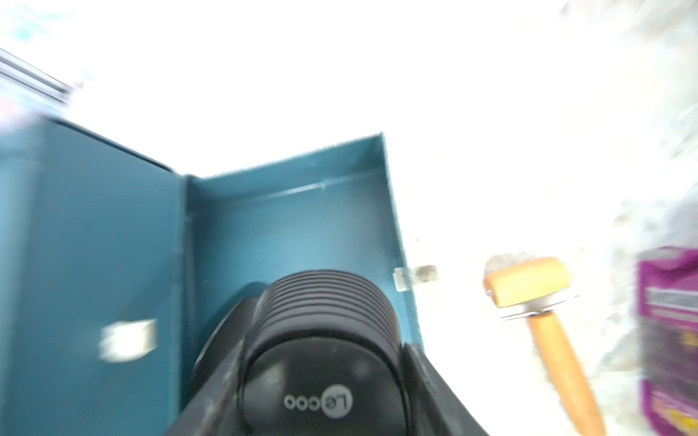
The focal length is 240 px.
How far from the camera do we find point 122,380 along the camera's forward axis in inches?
4.78

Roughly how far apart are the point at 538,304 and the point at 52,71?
2.696ft

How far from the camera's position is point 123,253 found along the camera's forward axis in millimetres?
129

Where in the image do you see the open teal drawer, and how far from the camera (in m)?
(295, 233), 0.227 m

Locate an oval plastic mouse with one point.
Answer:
(321,380)

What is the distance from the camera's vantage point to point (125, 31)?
15.50 inches

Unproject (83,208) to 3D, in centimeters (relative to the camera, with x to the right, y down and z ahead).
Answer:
(-12.1, -0.5, 11.8)

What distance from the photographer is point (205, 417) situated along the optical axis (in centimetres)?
5.3

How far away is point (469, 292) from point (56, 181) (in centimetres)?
31.7

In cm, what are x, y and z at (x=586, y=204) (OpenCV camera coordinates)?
(25.3, -1.3, 24.4)

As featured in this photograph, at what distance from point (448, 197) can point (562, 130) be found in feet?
0.442

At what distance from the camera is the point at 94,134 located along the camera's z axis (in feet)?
0.412

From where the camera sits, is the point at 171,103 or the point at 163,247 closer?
the point at 163,247

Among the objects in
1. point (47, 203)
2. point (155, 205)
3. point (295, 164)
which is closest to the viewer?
point (47, 203)

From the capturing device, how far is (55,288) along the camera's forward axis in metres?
0.105

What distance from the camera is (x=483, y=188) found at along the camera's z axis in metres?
0.270

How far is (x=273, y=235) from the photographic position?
0.230m

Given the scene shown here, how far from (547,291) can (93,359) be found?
32.1 cm

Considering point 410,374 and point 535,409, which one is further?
point 535,409
